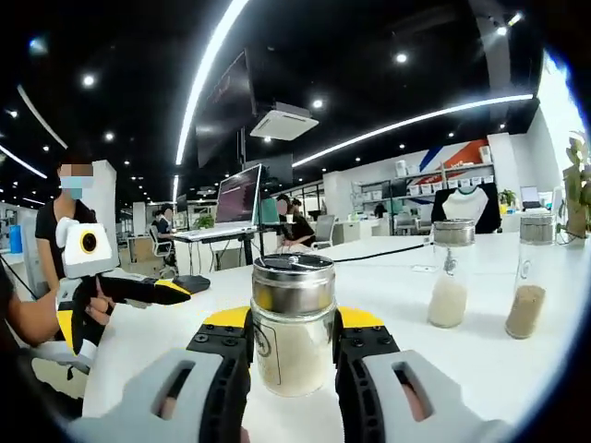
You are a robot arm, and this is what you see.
(1) Who's farther from the camera here, pixel column 326, row 175 or pixel column 162, row 290?
Solution: pixel column 326, row 175
(2) Who's farther from the camera here, pixel column 342, row 85 or pixel column 200, row 197?
Solution: pixel column 200, row 197
(3) Who's farther from the camera here, pixel column 314, row 68 or pixel column 181, row 207?
Solution: pixel column 181, row 207
(4) Pixel column 314, row 68 from pixel column 342, row 85, distance? Round it. Don't use digits.
Solution: sixty-one centimetres
(5) Please tell me the depth of pixel column 263, row 374 as seen from the camera. Round it. Don't use digits.
Solution: nine centimetres
(6) Estimate how far pixel column 200, row 197 lies from pixel column 162, row 290 in the physical scene. Round it. Don't use digits.
Solution: six hundred twenty-five centimetres
